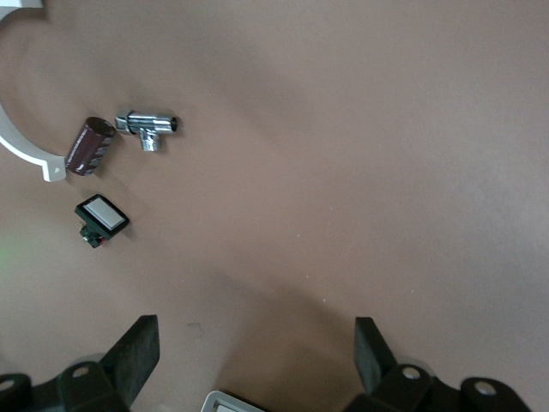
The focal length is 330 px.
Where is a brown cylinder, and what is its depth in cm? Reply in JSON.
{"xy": [89, 145], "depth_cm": 34.1}
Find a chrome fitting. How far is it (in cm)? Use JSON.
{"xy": [147, 128], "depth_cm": 32.4}
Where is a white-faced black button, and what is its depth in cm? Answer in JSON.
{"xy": [101, 217], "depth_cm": 37.1}
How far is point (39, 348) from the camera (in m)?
0.534
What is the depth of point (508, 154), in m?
0.280
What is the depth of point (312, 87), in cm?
29.4
